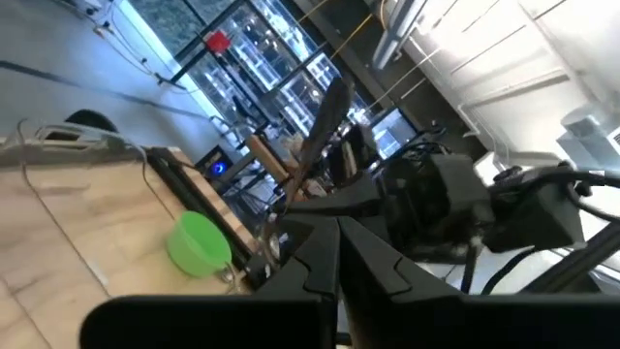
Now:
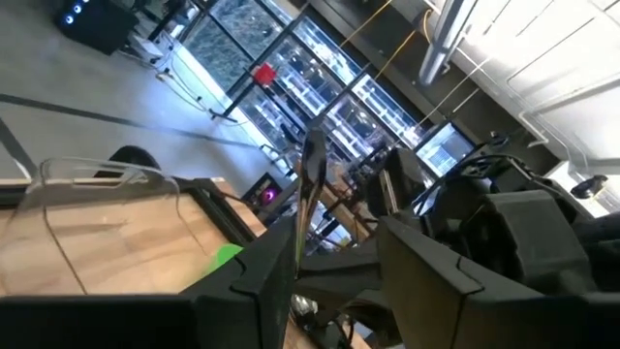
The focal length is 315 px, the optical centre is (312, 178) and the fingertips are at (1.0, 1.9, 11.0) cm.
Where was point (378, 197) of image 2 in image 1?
[337, 165]
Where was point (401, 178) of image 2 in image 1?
[360, 149]
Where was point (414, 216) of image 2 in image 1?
[371, 177]
